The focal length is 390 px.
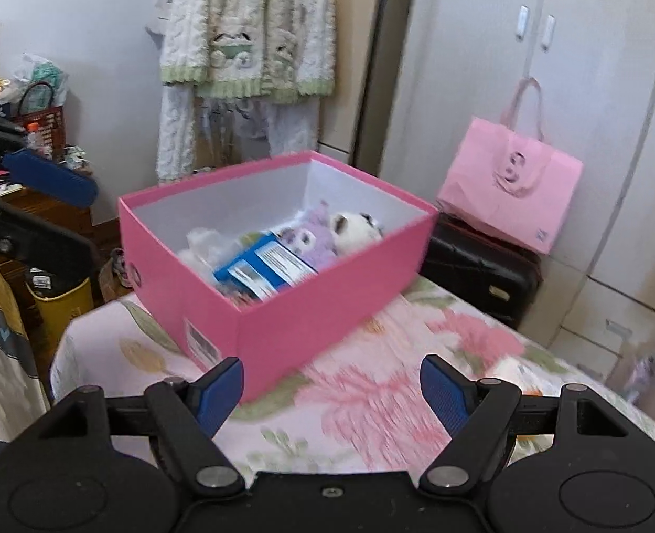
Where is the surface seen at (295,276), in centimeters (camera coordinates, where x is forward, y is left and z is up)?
(39.5, 3.2, -1.0)

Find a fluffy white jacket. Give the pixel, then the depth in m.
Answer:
[248,19], 0.910 m

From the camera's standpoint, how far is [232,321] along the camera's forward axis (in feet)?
0.827

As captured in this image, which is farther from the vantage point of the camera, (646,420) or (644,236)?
(644,236)

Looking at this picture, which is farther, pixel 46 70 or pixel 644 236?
pixel 46 70

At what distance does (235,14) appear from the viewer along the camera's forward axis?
88.7 cm

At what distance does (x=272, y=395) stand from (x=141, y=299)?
0.597ft

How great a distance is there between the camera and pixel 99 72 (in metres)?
1.194

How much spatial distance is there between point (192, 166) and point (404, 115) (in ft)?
2.153

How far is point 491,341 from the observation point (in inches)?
16.83

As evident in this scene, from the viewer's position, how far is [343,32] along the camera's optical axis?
115.5 cm

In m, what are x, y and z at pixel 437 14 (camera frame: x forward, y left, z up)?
(0.888, -0.301, 0.696)

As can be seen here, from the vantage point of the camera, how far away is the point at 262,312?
0.261 meters

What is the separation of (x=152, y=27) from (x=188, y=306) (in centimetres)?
147.7

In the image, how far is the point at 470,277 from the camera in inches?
35.61

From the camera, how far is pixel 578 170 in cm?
78.1

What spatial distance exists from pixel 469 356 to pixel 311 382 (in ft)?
0.587
